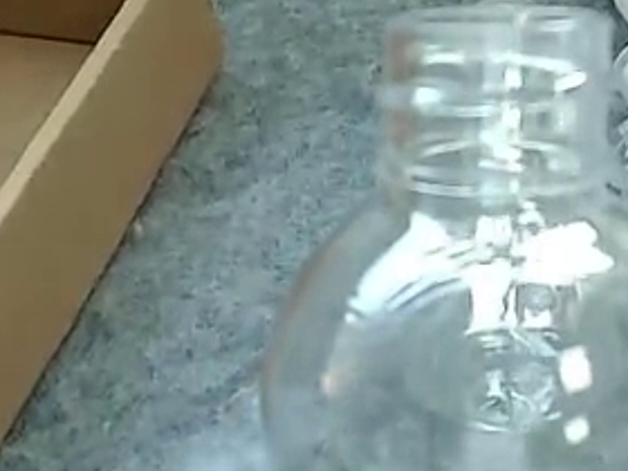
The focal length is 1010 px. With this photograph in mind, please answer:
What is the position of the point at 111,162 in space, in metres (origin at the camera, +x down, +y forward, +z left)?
(-0.017, 0.241, 0.047)

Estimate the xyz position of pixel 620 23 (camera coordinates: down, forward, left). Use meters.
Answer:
(-0.056, 0.270, -0.082)

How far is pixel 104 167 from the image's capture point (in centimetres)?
24.0

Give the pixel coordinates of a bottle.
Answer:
(496,344)

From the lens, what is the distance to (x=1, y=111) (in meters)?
0.293

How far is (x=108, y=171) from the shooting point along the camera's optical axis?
9.49 inches

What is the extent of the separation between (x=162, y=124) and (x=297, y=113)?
0.036 meters

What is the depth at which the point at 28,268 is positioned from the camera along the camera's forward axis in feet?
0.715

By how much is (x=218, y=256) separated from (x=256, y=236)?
0.034ft

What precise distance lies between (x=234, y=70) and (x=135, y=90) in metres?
0.049

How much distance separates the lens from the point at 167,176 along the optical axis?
0.268 m

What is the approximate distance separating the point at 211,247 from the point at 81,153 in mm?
39

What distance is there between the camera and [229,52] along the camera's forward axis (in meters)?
0.295

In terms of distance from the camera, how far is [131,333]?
237 mm

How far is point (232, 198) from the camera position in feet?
0.847
